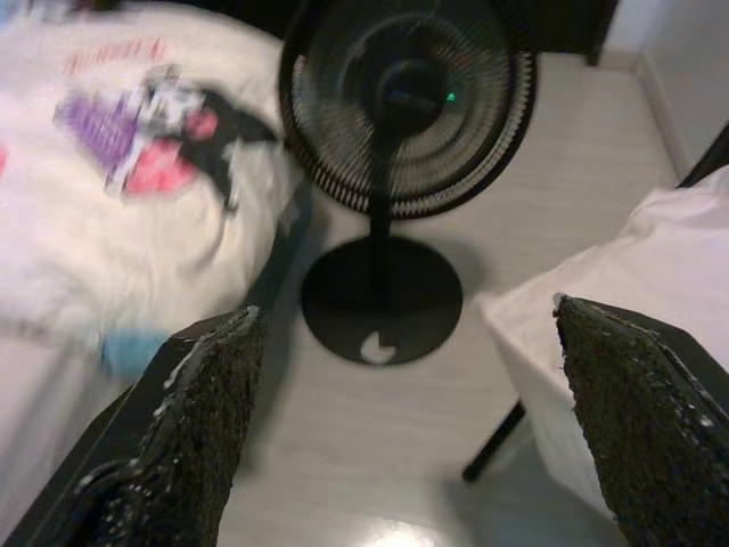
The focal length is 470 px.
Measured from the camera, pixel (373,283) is 97 cm away.
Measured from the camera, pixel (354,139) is 63 cm away.
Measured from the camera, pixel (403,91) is 60 cm away.
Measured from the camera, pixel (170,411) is 6 cm away.
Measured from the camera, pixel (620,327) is 8 cm away.
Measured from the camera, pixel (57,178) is 49 cm away.
